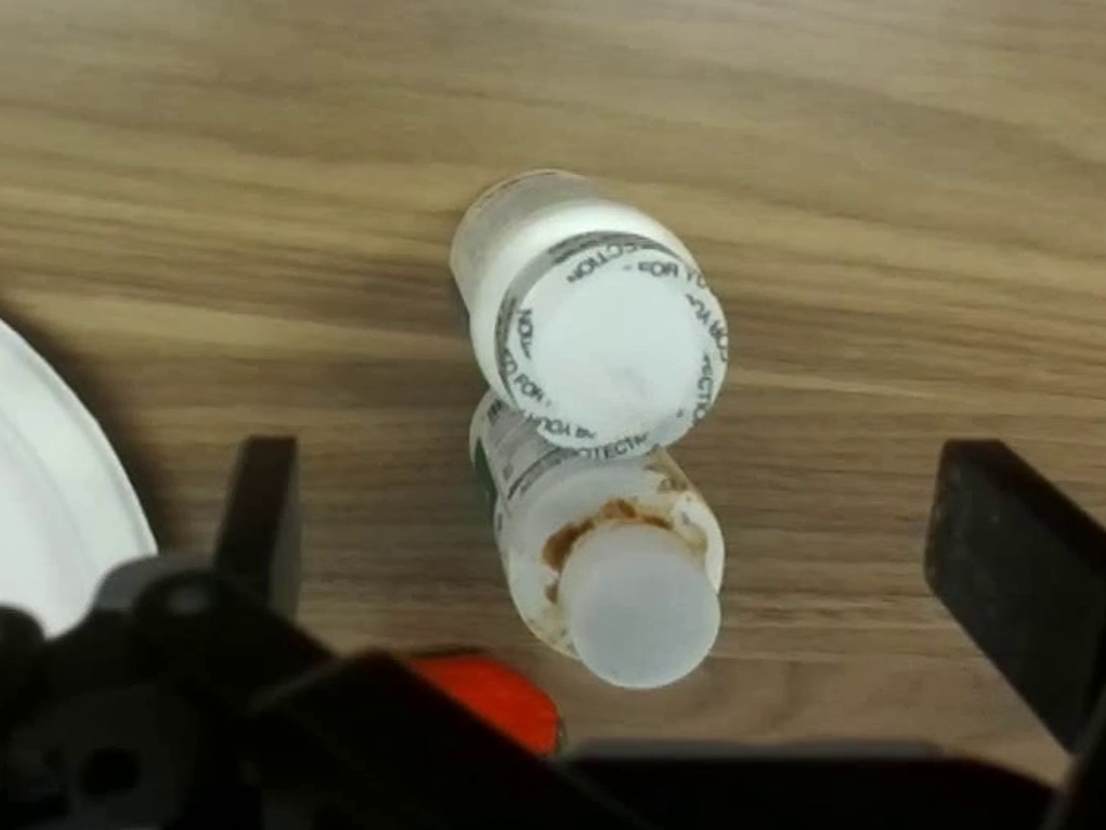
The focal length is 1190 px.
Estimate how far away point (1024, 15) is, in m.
0.278
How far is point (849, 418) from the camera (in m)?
0.301
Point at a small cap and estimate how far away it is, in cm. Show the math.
Location: (639, 602)
Endpoints: (615, 526), (664, 684)
Apparent size = sqrt((664 - 615)^2 + (684 - 526)^2) = 165 px
Physical size ≈ 2.9 cm
Distance from the camera = focal length * physical size / apparent size = 1190 * 2.9 / 165 = 20.9 cm
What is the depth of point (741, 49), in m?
0.278
